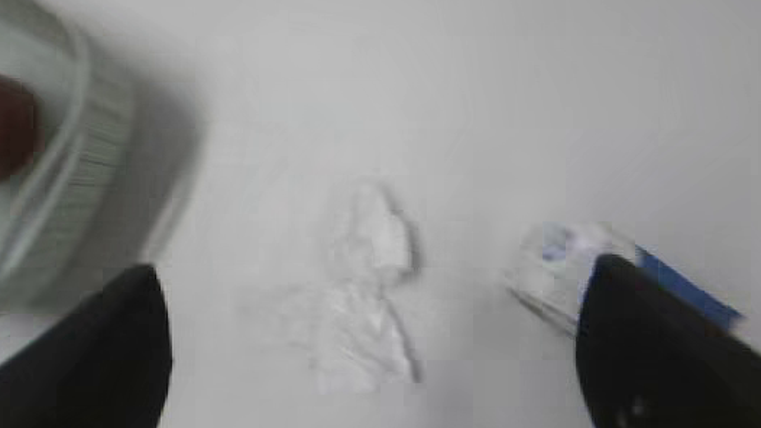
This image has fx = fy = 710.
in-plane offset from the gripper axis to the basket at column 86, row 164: 12.9 cm to the left; 5.8 cm down.
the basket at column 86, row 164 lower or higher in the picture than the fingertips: Higher.
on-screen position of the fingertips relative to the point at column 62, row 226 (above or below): Below.
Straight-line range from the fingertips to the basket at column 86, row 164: 24.7 cm.
